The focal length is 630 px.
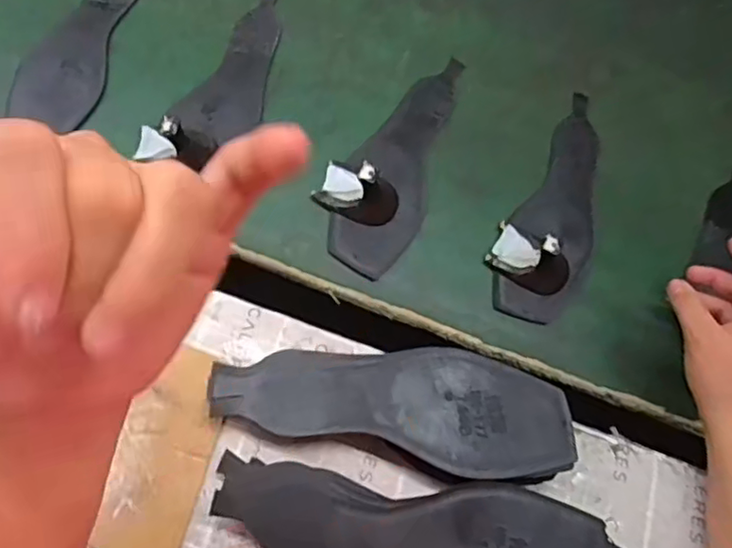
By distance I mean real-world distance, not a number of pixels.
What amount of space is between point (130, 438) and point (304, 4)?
43.4 cm

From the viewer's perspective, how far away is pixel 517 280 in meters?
0.54

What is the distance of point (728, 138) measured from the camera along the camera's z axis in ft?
2.15

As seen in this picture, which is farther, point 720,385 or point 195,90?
point 195,90

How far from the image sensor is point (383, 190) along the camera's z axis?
1.793ft

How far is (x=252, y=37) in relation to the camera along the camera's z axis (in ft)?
1.92

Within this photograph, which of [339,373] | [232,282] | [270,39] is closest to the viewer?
[339,373]

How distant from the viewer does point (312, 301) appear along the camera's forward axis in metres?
0.53

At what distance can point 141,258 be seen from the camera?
15.0 centimetres

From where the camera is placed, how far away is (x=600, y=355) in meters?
0.55

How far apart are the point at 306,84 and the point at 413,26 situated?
129 mm

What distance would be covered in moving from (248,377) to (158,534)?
0.12 meters

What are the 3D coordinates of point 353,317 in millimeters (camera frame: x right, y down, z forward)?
(-11, 36, 532)

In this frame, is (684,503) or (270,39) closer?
(684,503)

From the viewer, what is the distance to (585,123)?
24.24 inches

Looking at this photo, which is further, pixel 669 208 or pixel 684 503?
pixel 669 208

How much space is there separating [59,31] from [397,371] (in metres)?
0.45

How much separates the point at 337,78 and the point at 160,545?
0.42 metres

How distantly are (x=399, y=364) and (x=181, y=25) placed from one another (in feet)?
1.28

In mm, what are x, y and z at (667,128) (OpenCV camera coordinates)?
(298, -145, 632)

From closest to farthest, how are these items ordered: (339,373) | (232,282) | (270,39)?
(339,373) → (232,282) → (270,39)

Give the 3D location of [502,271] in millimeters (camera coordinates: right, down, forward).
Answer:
(116, -3, 547)

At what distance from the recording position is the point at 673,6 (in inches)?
27.11
